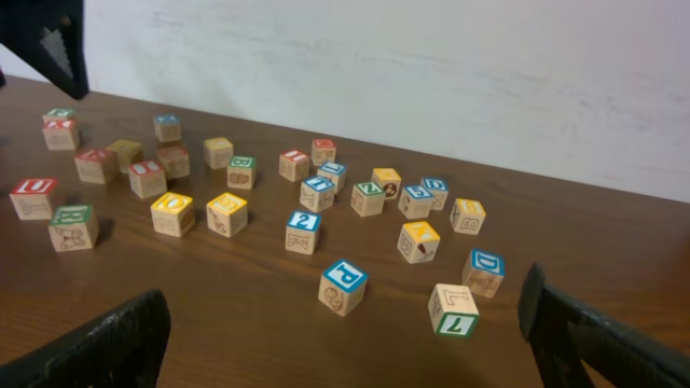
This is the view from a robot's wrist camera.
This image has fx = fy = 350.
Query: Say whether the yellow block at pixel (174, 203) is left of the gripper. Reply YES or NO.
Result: YES
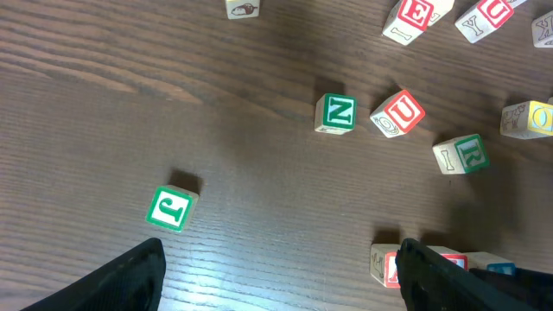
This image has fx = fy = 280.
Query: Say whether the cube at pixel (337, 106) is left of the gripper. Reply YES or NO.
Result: NO
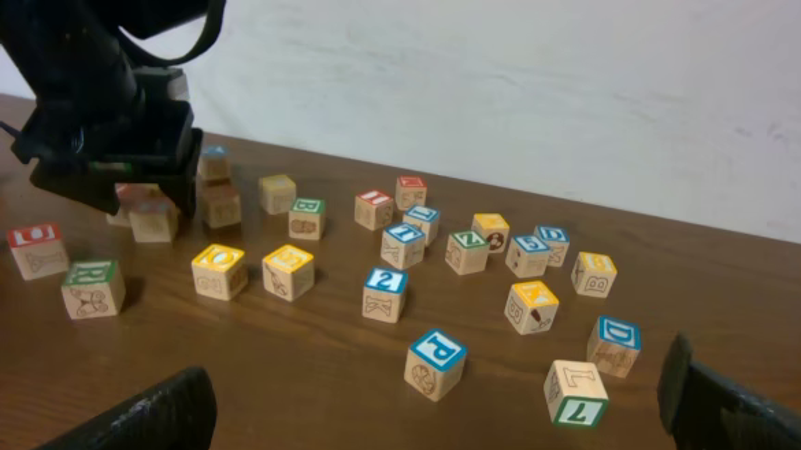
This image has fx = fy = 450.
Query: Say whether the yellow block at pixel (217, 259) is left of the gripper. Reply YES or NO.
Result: YES
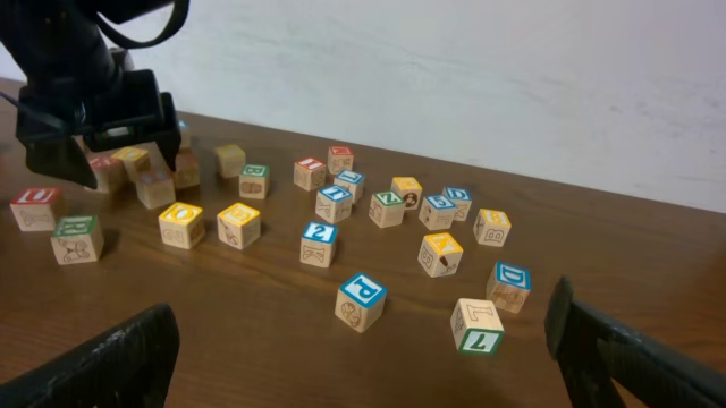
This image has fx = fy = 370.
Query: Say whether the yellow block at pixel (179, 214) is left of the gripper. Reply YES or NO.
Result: YES
